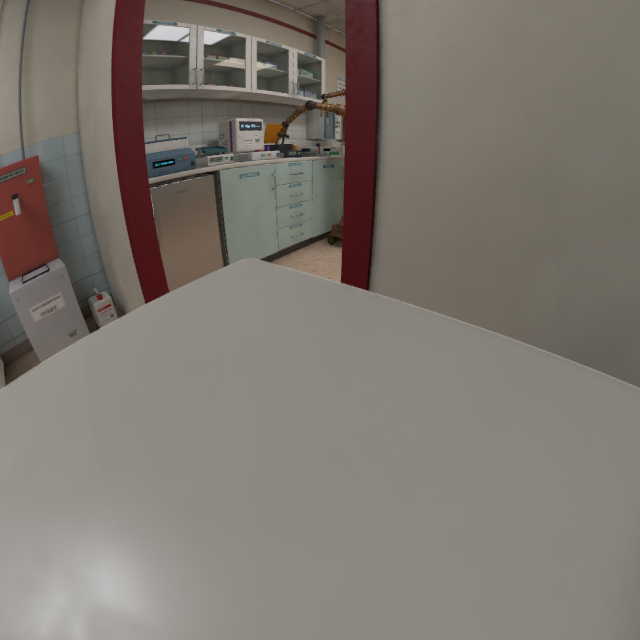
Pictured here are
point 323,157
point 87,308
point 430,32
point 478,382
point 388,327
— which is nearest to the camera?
point 478,382

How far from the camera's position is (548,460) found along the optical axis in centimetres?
6.9

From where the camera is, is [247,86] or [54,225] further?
[247,86]

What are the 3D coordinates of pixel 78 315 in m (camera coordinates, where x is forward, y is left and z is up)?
(1.456, 1.496, 0.028)

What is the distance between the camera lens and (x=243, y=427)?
8.6cm

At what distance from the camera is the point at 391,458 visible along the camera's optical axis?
0.253 feet

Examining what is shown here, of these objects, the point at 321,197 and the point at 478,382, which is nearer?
the point at 478,382

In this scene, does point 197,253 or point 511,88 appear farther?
point 197,253

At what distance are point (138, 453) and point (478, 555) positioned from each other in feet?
0.319

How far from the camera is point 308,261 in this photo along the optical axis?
2.638 meters

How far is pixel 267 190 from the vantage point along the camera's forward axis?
7.234 ft

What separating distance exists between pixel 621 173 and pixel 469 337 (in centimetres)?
45.6

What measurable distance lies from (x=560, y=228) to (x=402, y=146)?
296mm

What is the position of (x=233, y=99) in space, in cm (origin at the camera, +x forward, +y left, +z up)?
(219.0, 79.7, 203.1)

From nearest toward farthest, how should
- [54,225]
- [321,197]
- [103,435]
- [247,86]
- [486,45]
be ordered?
1. [103,435]
2. [486,45]
3. [54,225]
4. [247,86]
5. [321,197]

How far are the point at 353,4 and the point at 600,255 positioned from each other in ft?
1.980

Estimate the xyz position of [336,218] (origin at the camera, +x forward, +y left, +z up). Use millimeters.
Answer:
(3154, -179, 1102)

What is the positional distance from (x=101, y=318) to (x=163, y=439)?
2.120 metres

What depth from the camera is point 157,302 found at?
0.154 metres

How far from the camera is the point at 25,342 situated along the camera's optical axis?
1.409 m

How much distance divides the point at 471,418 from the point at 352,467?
1.71 inches

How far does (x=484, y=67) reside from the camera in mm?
299

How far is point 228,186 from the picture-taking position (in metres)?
1.890
